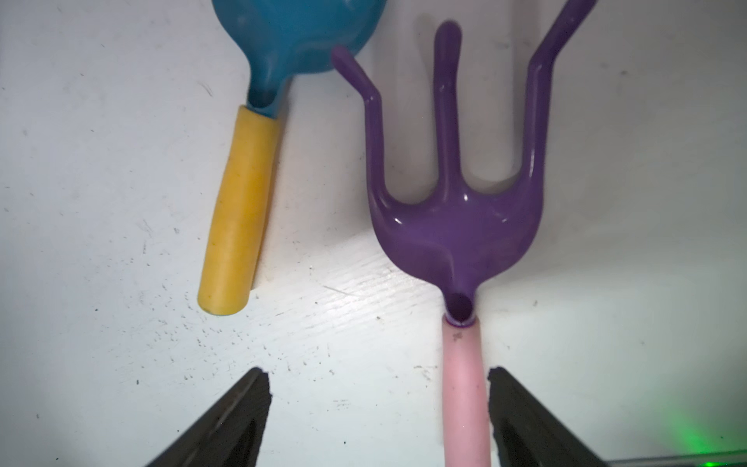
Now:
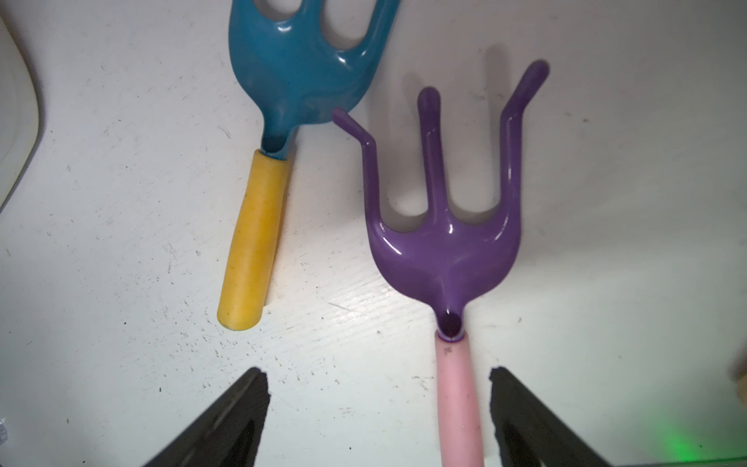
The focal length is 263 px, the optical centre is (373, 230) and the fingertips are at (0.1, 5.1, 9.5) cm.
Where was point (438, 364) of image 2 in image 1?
[445, 352]
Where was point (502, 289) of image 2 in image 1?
[517, 270]
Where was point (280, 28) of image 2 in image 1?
out of view
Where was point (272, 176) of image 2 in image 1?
[260, 136]
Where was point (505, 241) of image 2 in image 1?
[526, 211]
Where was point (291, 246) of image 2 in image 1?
[282, 222]
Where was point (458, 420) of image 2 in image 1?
[466, 412]
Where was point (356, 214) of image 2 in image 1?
[356, 185]
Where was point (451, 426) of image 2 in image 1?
[457, 418]
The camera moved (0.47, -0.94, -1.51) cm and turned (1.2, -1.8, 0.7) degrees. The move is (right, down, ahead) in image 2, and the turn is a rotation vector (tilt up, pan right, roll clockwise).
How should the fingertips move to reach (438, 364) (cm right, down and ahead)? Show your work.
Match in image 1: (445, 352)
Lens distortion: small
Without the rotation = (445, 352) rotated by (-1.2, 1.8, -0.7) degrees = (456, 359)
Shift in x = 456 - 438 = 18 px
Pixels from centre = 456 - 373 = 83 px
Depth = (focal length * move right - pixels from centre * move ahead) / shift = (263 * 0.47 - 83 * (-1.51)) / 18 = (123.61 - (-125.33)) / 18 = 248.94 / 18 = 13.8 cm
Right of the camera ~ 3.4 cm
Down from the camera ~ 6.6 cm
Offset = (right, down, depth) - fingertips = (3.4, 6.6, 13.8) - (0.1, 5.1, 9.5) = (3.3, 1.5, 4.3) cm
Between the fingers? no
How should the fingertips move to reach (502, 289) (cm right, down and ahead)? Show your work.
Match in image 1: (517, 270)
Lens distortion: small
Without the rotation = (517, 270) rotated by (-1.2, 1.8, -0.7) degrees = (529, 275)
Shift in x = 529 - 502 = 27 px
Pixels from centre = 529 - 373 = 156 px
Depth = (focal length * move right - pixels from centre * move ahead) / shift = (263 * 0.47 - 156 * (-1.51)) / 27 = (123.61 - (-235.56)) / 27 = 359.17 / 27 = 13.3 cm
Right of the camera ~ 6.5 cm
Down from the camera ~ 2.8 cm
Offset = (right, down, depth) - fingertips = (6.5, 2.8, 13.3) - (0.1, 5.1, 9.5) = (6.4, -2.3, 3.8) cm
Between the fingers? no
